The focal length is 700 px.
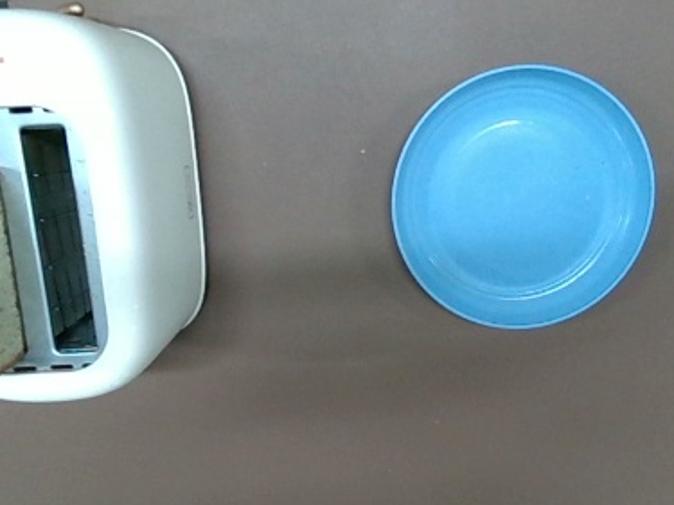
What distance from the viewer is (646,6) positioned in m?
0.511

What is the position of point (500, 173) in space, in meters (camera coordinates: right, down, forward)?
(0.126, -0.060, 0.534)

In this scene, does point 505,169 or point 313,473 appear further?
point 313,473

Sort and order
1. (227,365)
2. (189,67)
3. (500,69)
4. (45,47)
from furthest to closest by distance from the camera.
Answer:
(227,365)
(189,67)
(500,69)
(45,47)

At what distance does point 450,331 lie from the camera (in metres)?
0.563

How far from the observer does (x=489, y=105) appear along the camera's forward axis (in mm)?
521

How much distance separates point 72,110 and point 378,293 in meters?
0.272

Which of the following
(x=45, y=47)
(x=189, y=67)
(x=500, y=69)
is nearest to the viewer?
(x=45, y=47)

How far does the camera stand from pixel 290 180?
544mm

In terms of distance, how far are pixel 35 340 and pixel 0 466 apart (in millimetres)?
257

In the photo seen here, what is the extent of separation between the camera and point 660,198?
1.766 feet

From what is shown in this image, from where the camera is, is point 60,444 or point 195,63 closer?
point 195,63

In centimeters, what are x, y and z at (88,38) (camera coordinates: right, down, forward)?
(-13.3, -11.4, 38.4)

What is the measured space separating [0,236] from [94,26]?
0.424ft

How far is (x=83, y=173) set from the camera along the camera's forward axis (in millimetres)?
386

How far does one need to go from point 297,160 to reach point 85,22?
7.47 inches

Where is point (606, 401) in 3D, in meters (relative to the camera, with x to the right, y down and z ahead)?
(0.227, 0.126, 0.572)

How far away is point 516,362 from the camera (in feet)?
1.861

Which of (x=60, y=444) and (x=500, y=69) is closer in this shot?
(x=500, y=69)

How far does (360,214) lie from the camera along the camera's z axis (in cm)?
54.8

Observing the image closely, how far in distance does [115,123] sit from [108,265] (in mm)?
78

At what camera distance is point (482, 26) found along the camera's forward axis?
1.699 ft

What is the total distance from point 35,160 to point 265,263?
0.657ft
